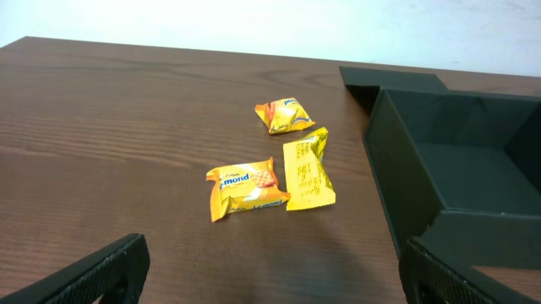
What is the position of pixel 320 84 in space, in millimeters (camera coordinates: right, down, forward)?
(89, -124, 502)

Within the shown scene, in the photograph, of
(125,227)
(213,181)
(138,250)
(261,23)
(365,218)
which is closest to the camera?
(138,250)

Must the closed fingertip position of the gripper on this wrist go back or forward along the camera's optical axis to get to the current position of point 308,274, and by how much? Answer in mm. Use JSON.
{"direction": "forward", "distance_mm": 144}

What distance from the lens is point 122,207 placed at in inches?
11.02

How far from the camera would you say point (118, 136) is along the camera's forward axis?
362 mm

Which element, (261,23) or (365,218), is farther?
(261,23)

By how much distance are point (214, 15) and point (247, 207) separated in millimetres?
446

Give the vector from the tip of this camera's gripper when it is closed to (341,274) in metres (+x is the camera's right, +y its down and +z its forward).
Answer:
(0.062, 0.074, 0.145)

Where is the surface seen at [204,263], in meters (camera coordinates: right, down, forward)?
(-0.059, 0.098, 0.241)

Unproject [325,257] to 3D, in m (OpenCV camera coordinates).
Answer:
(0.049, 0.096, 0.252)

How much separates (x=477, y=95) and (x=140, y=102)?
0.468m

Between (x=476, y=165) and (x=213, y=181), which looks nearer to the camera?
(x=213, y=181)

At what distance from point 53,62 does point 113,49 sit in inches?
4.28

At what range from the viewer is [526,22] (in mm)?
543

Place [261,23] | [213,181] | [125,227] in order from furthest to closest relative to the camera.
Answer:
[261,23] → [213,181] → [125,227]

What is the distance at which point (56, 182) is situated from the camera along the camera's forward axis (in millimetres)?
298

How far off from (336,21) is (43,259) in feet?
1.915

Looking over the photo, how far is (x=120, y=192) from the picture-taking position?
294 millimetres

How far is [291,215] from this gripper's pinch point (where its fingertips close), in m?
0.193

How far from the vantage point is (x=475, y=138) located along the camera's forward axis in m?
0.372

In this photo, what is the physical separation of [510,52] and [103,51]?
85.6 centimetres

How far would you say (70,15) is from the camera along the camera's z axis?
0.569 meters

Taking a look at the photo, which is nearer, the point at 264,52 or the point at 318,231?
the point at 318,231

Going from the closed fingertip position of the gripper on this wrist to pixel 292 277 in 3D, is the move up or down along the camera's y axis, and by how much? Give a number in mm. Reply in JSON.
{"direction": "down", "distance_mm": 74}

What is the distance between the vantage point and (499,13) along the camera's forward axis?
1.751ft

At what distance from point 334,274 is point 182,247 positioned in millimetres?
139

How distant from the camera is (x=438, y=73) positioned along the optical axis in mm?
571
